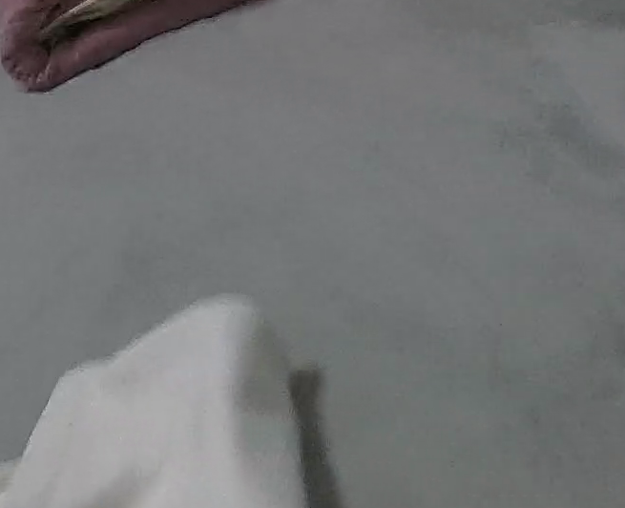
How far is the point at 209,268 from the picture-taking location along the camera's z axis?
32.3cm

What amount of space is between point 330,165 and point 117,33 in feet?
1.416

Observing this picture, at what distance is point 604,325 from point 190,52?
487 mm

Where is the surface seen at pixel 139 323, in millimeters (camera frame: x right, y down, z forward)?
(-76, 30, 306)

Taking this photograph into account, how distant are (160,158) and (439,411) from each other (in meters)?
0.285

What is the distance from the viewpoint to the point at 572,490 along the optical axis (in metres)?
0.183

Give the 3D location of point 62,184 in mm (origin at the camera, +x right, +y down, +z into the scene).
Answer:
(-170, -53, 467)

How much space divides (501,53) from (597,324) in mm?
242

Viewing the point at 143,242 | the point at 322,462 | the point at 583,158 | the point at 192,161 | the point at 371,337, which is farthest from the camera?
the point at 192,161

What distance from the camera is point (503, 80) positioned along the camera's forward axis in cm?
39.0

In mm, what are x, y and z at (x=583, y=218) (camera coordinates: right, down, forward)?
(112, -19, 279)

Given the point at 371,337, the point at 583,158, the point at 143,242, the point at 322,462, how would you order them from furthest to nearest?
the point at 143,242
the point at 583,158
the point at 371,337
the point at 322,462

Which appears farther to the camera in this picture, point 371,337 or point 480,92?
point 480,92

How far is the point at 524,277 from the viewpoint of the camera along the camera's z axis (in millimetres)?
261

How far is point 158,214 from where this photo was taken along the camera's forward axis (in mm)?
382

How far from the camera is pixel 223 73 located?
0.544 metres

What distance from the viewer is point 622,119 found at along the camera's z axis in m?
0.324

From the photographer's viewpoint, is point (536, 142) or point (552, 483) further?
point (536, 142)

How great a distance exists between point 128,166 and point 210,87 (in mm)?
111

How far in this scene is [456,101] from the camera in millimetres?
385

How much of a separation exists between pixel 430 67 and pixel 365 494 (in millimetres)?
305

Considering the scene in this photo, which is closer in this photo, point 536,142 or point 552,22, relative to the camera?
point 536,142

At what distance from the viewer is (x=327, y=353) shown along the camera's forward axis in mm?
255
